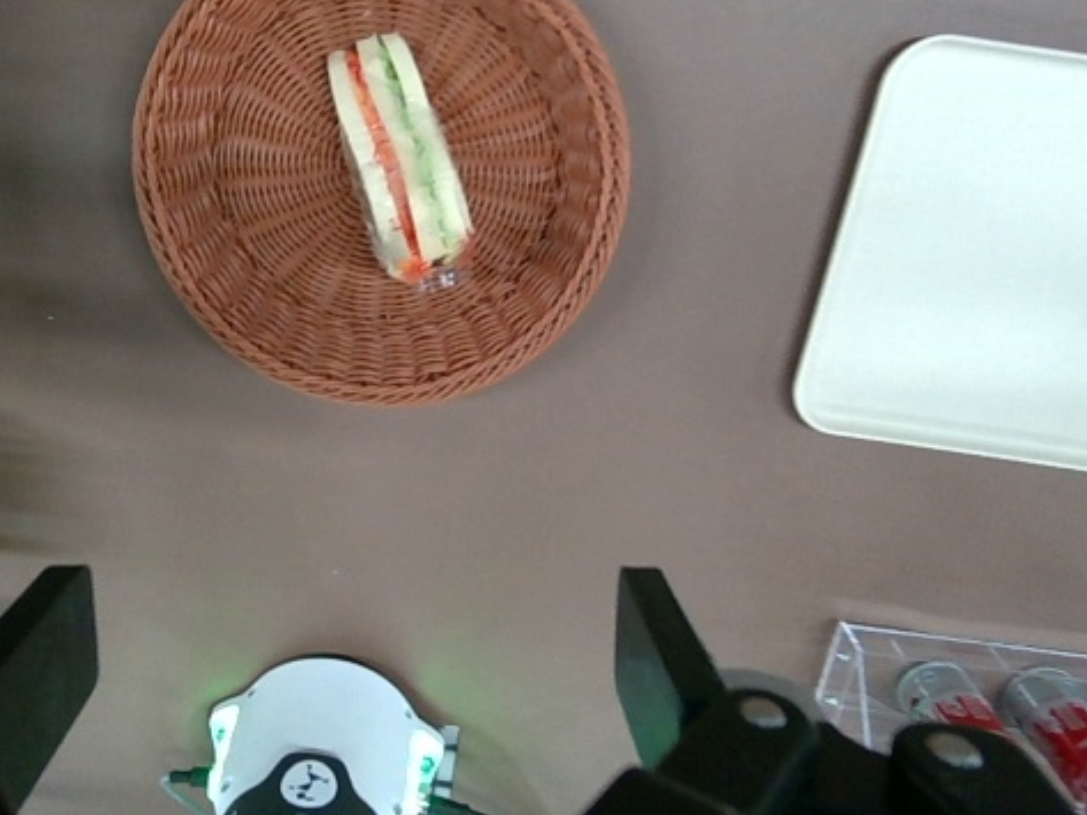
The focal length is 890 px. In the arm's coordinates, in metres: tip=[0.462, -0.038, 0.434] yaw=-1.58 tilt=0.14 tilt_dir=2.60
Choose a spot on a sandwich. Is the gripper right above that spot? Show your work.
Sandwich: pixel (410, 187)
Where the gripper would land: (443, 227)
Offset right in the image ≈ -0.018 m
Offset up in the image ≈ 0.019 m
Image right, in the arm's axes = (cos(yaw), sin(yaw)) = (cos(-1.58), sin(-1.58)) = (-0.009, -1.000)
Image up, in the arm's axes = (-sin(yaw), cos(yaw)) = (1.000, -0.009)
Move = offset right · image right + offset up · image up = -0.018 · (-0.009, -1.000) + 0.019 · (1.000, -0.009) = (0.019, 0.018) m
Goal = tip + move = (0.462, -0.038) + (0.019, 0.018) = (0.481, -0.020) m
Length of the move = √(0.019² + 0.018²) = 0.026 m
Lined up (within 0.02 m)? 0.026 ≥ 0.02, so no
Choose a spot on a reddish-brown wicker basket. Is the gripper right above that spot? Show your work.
Reddish-brown wicker basket: pixel (251, 214)
Where the gripper would land: (443, 227)
Offset right in the image ≈ -0.130 m
Offset up in the image ≈ -0.014 m
Image right, in the arm's axes = (cos(yaw), sin(yaw)) = (cos(-1.58), sin(-1.58)) = (-0.009, -1.000)
Image up, in the arm's axes = (-sin(yaw), cos(yaw)) = (1.000, -0.009)
Move = offset right · image right + offset up · image up = -0.130 · (-0.009, -1.000) + (-0.014) · (1.000, -0.009) = (-0.013, 0.130) m
Goal = tip + move = (0.462, -0.038) + (-0.013, 0.130) = (0.449, 0.092) m
Length of the move = √((-0.013)² + 0.130²) = 0.131 m
Lined up (within 0.02 m)? 0.131 ≥ 0.02, so no
